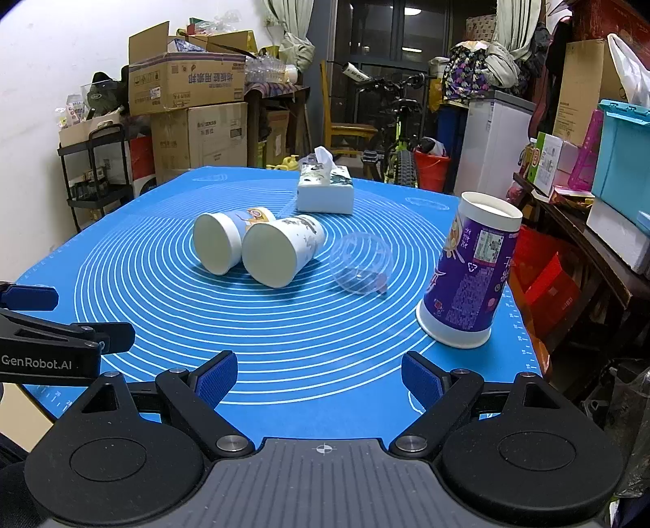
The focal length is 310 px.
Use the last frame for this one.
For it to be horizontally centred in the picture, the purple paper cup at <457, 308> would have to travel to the left.
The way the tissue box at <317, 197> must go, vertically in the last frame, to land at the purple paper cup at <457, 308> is down.
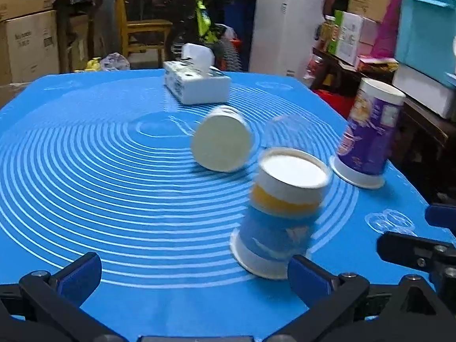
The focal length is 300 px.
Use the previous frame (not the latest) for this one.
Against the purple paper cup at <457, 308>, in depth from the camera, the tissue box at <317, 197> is farther.
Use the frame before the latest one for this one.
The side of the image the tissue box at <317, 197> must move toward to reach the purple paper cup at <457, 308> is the right.
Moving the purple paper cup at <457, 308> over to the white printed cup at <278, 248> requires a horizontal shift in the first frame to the left.
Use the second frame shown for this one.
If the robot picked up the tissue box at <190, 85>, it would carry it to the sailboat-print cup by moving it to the right in the frame.
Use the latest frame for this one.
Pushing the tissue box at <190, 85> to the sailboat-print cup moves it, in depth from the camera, closer
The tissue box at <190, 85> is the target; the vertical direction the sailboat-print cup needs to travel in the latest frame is up.
